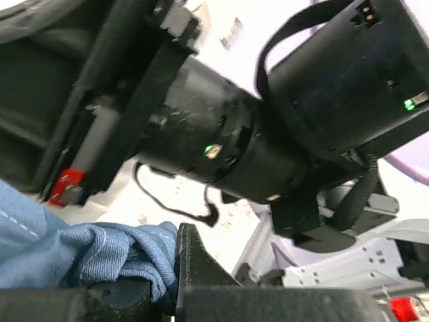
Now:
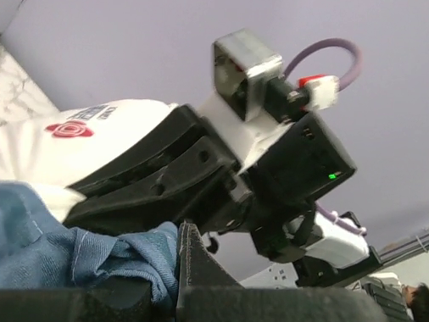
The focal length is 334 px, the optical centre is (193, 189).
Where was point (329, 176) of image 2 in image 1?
moved
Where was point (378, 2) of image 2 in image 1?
out of view
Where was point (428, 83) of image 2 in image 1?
out of view
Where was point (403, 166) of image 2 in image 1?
out of view
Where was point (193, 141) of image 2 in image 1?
moved
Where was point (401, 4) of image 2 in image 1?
out of view
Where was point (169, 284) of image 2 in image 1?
on the gripper
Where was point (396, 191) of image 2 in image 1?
out of view
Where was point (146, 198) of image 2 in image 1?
moved
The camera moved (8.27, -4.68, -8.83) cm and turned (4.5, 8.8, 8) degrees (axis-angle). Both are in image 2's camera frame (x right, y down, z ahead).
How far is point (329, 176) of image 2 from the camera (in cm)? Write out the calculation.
Same point in image 1: it moved, so can't triangulate
Estimated depth ≈ 25.2 cm
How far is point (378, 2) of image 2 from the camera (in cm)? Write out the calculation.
Same point in image 1: out of view, so can't triangulate
Estimated depth ≈ 62.2 cm
